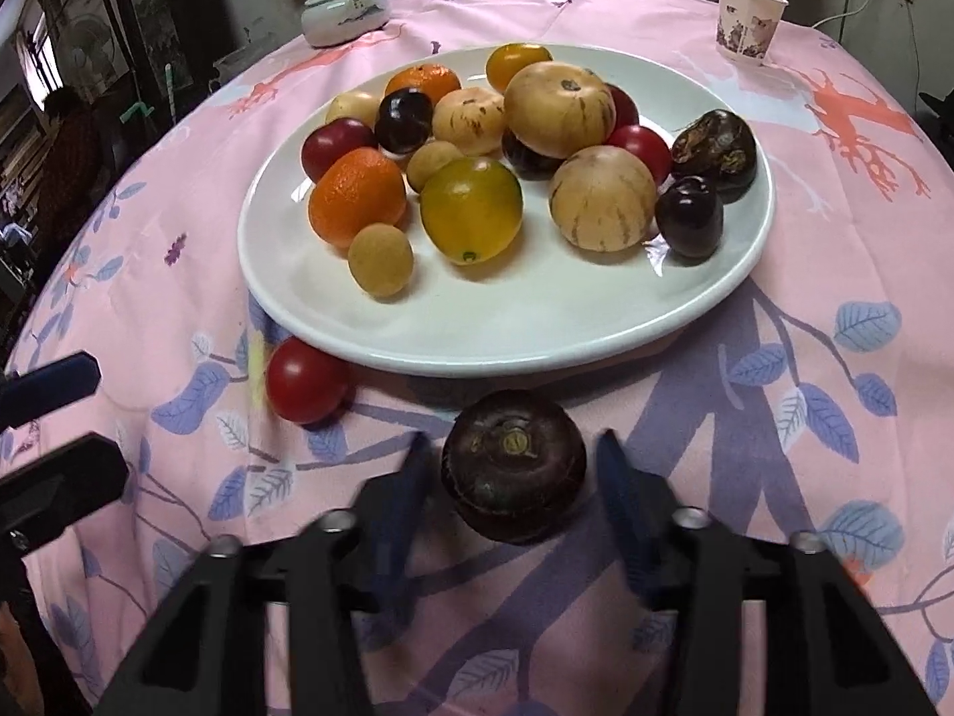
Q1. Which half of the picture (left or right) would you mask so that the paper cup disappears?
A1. right

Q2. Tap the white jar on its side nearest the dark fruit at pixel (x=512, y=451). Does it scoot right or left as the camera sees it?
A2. left

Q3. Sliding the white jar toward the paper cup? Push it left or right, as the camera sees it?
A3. right

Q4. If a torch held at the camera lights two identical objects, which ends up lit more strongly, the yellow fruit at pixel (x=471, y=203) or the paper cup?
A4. the yellow fruit

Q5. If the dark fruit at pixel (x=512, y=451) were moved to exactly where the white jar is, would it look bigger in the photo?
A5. no

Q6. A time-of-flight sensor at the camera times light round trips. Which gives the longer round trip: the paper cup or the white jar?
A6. the white jar

